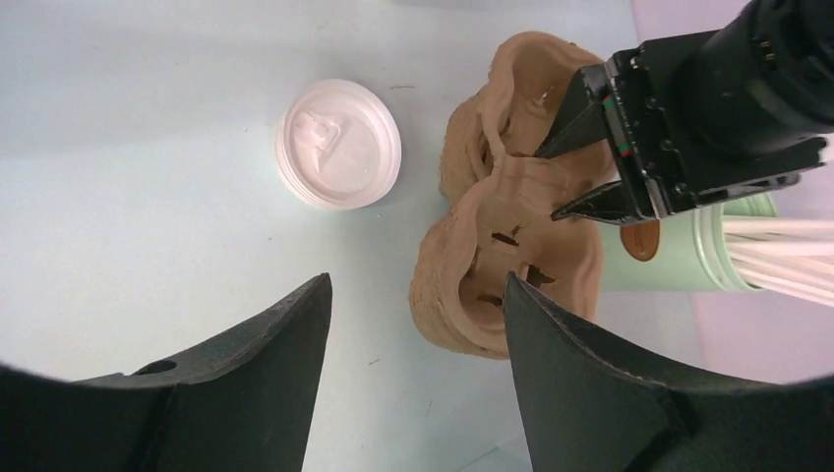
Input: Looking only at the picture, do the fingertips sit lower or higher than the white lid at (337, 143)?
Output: Lower.
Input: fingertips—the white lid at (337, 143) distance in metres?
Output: About 0.20 m.
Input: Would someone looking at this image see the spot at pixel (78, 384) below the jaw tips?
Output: Yes.
